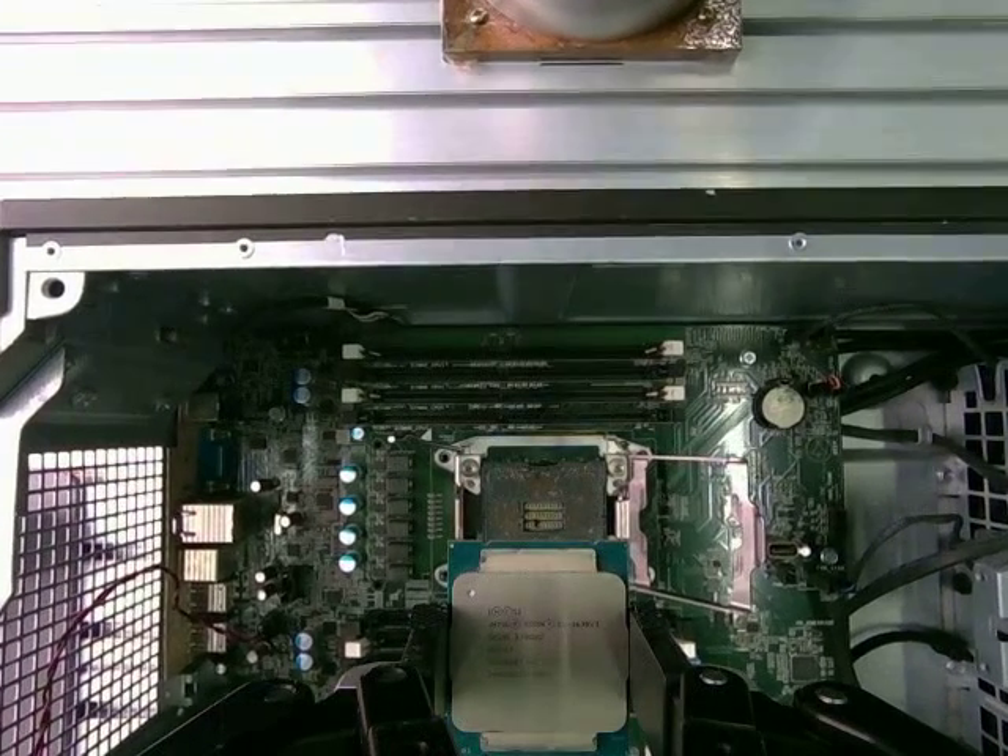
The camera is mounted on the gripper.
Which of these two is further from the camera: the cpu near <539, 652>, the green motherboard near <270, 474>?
The green motherboard, I'd say.

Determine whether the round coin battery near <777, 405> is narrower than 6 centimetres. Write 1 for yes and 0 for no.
1

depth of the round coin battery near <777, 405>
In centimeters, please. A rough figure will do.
Estimated at 29 centimetres.

